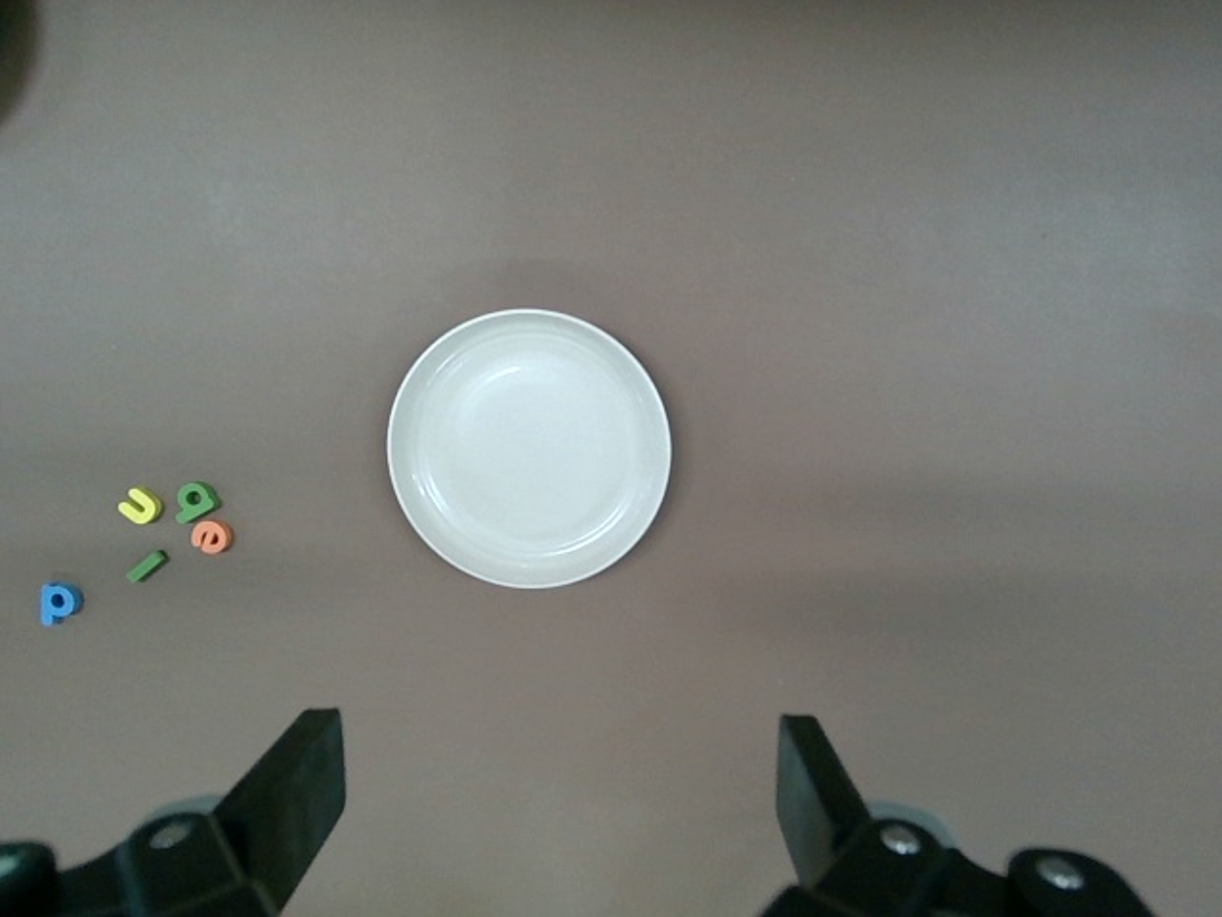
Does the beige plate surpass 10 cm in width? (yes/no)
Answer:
yes
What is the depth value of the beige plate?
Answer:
53.9 cm
